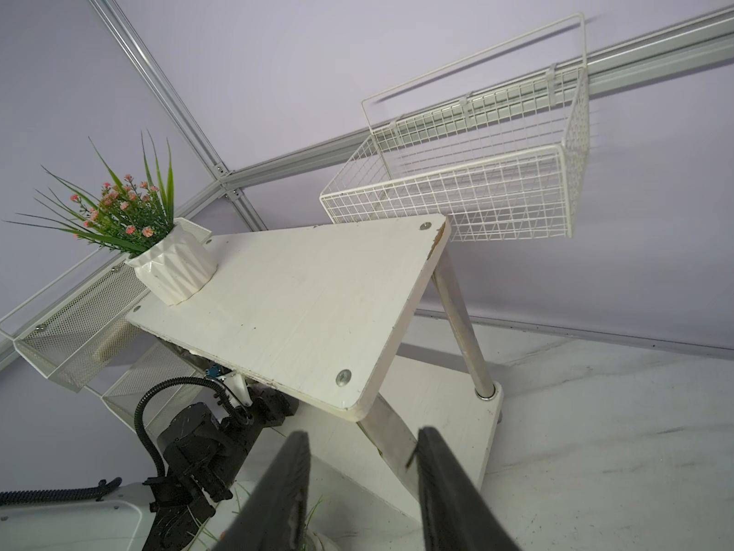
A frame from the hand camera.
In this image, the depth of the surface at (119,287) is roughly 59.9 cm.
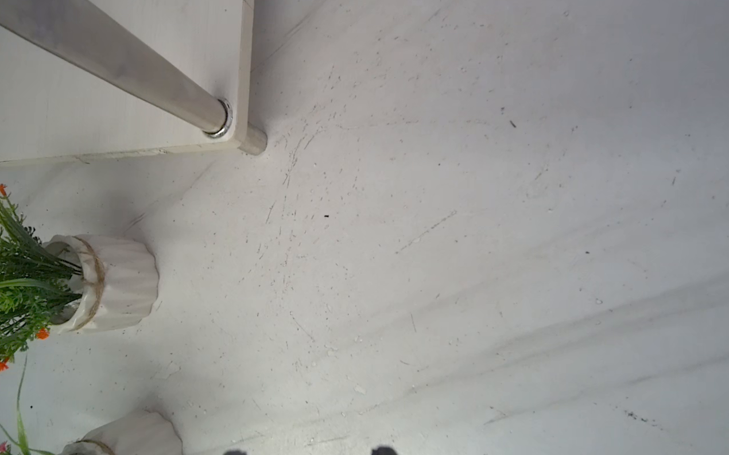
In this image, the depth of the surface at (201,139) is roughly 30.3 cm.
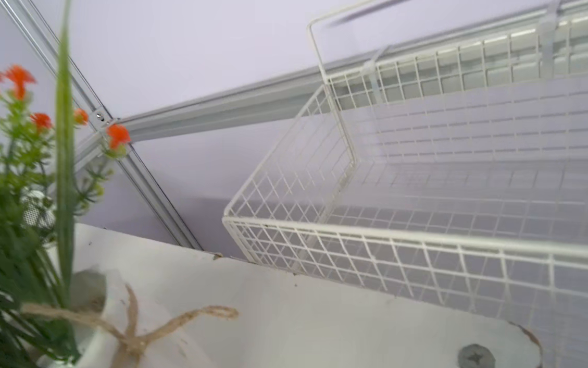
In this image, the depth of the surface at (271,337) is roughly 18.1 cm.
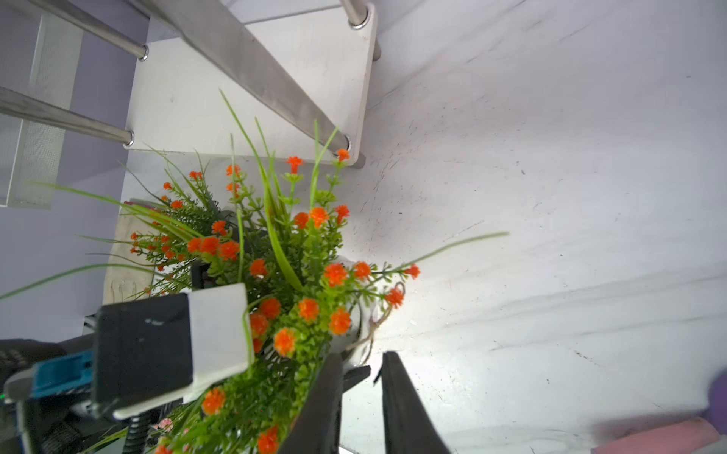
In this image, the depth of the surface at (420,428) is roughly 6.1 cm.
